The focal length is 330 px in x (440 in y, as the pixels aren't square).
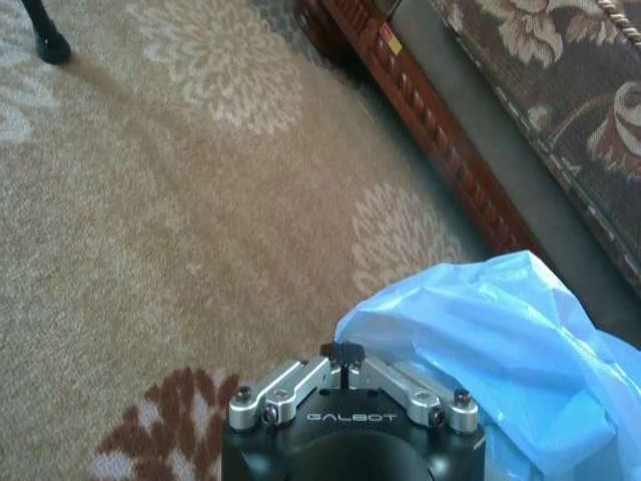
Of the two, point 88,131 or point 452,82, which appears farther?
point 452,82

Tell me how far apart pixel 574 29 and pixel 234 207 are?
0.560 meters

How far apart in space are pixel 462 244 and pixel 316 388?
79.8 centimetres

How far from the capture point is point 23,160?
0.328 m

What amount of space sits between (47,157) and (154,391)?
0.719ft

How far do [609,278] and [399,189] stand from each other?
438 mm

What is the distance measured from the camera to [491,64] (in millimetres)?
572

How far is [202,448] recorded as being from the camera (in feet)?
1.046

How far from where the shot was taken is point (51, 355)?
0.280 metres

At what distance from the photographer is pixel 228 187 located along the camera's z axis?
47.5cm

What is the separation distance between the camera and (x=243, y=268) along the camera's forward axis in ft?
1.423

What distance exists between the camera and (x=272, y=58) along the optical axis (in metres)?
0.687

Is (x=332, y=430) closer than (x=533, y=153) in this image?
Yes

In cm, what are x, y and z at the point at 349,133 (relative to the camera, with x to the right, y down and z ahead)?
(5.4, -18.7, 74.5)

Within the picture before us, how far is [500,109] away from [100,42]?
2.269ft

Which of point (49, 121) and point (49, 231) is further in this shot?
point (49, 121)

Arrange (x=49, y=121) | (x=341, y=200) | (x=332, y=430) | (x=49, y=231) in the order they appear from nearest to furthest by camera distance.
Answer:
(x=332, y=430) → (x=49, y=231) → (x=49, y=121) → (x=341, y=200)

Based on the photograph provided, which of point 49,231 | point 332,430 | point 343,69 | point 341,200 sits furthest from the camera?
point 343,69

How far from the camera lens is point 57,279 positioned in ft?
1.000

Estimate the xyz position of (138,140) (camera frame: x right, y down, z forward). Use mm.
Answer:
(-240, -98, 417)

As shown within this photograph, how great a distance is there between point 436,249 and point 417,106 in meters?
0.247

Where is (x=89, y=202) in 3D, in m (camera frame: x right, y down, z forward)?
(-0.254, -0.032, 0.349)

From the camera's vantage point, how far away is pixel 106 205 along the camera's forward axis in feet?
1.178
